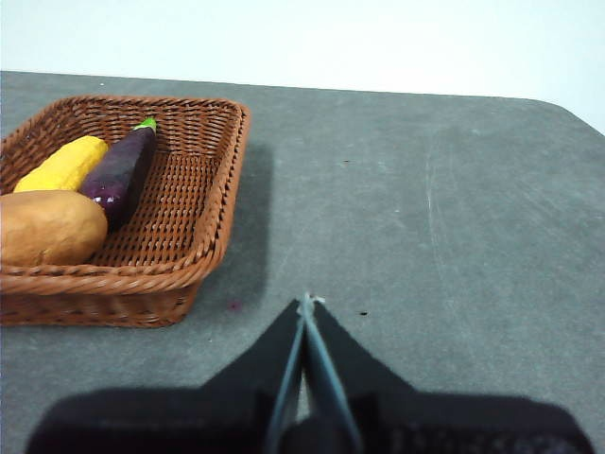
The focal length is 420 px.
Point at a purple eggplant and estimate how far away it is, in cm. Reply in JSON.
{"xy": [114, 183], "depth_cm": 32.0}
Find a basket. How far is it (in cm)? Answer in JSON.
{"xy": [142, 281], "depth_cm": 21.7}
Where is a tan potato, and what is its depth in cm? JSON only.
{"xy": [51, 227], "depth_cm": 25.3}
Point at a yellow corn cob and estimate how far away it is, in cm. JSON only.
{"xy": [63, 170], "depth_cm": 32.9}
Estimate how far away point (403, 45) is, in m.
0.667
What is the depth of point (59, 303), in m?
0.238
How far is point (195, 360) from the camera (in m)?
0.253
